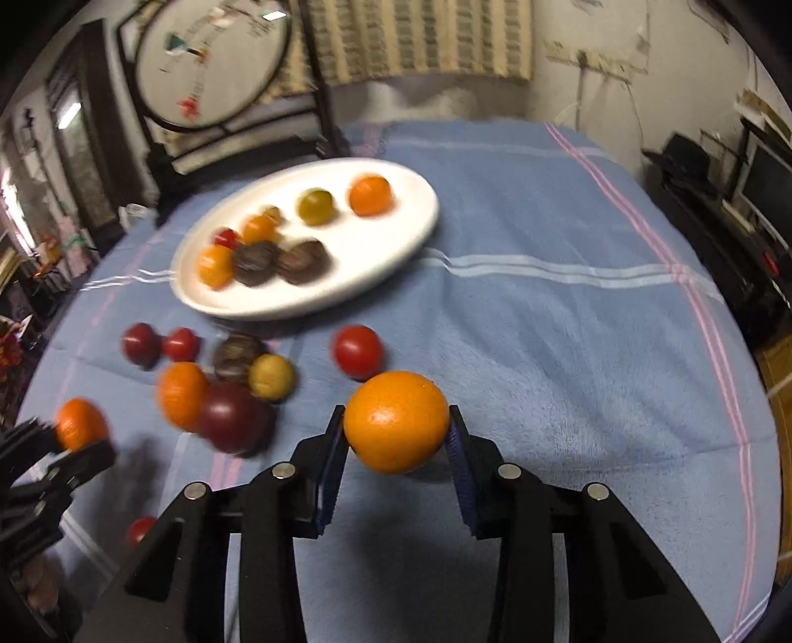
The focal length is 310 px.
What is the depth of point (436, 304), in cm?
20.6
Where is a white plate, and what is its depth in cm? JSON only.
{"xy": [367, 249], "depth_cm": 25.2}
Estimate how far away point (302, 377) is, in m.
0.184
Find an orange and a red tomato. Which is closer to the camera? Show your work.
Orange: at (397, 418), depth ≈ 9.6 cm
Red tomato: at (359, 351), depth ≈ 16.6 cm
Comparison: 9.6 < 16.6
Closer: orange
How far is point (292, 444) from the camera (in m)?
0.157
